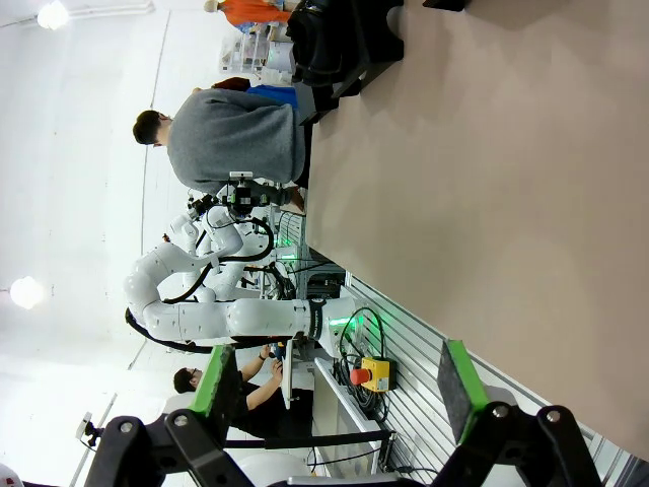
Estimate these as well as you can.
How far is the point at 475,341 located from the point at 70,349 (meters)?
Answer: 5.37 m.
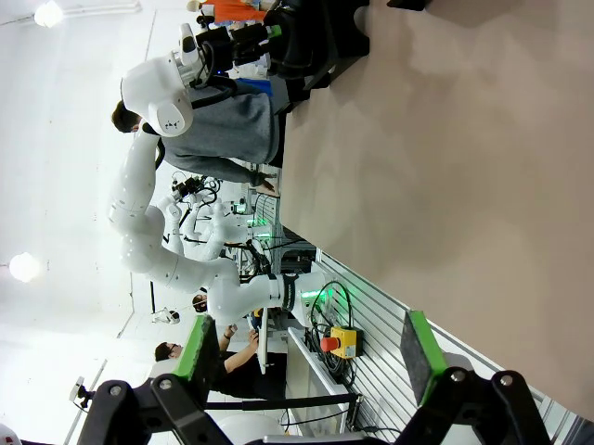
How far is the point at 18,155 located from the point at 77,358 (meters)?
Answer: 3.38 m.
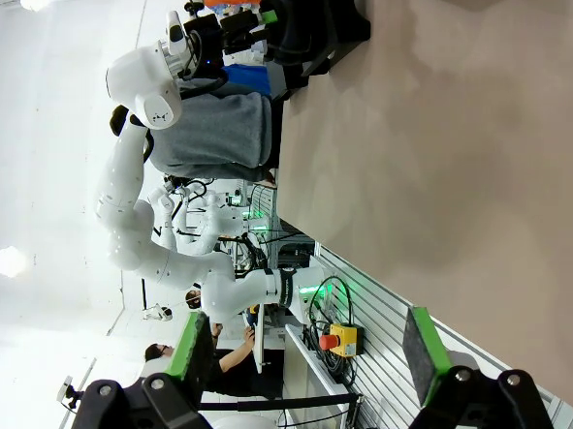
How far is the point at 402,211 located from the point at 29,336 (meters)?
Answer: 5.01 m.
